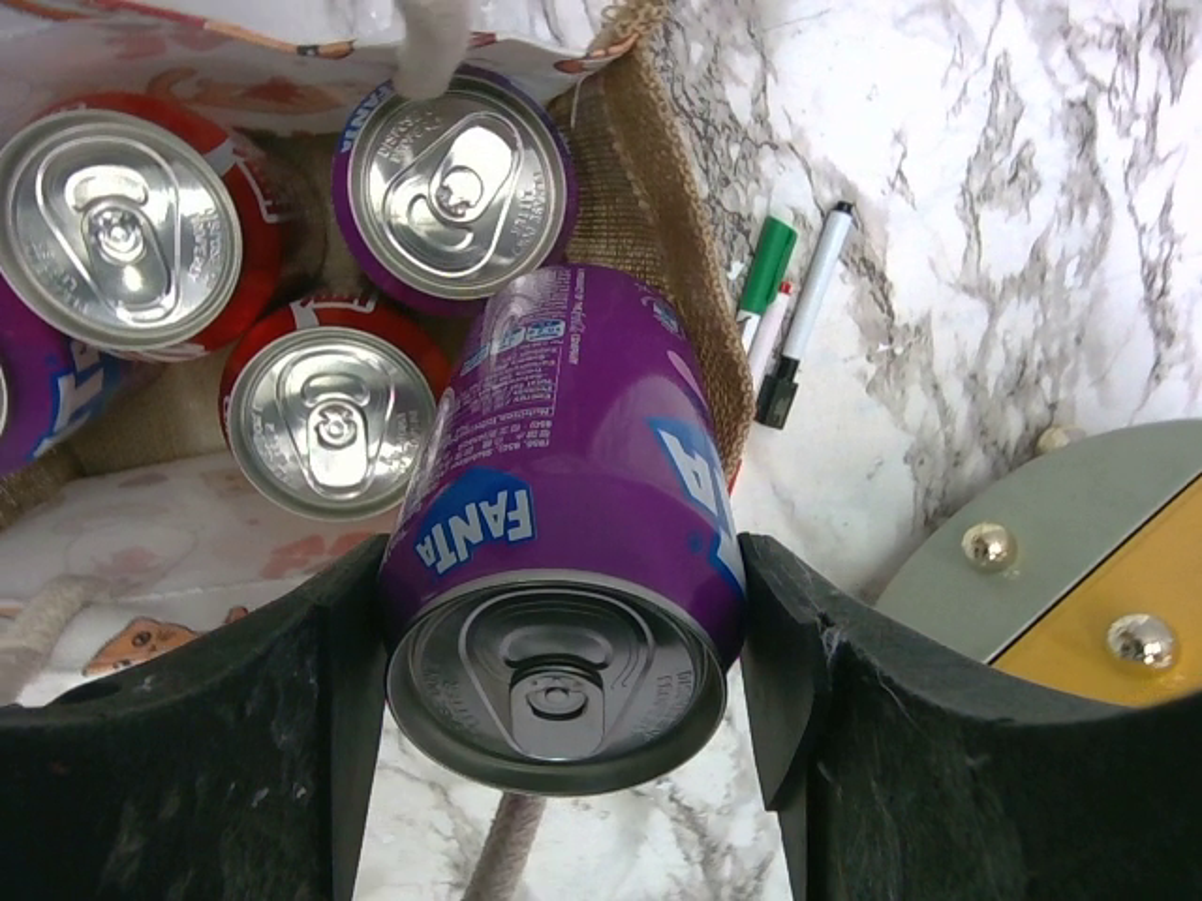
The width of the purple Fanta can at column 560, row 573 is 55 mm.
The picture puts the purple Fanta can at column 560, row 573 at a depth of 104 mm.
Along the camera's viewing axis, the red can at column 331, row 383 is 192 mm out.
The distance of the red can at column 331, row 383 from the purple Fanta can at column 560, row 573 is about 115 mm.
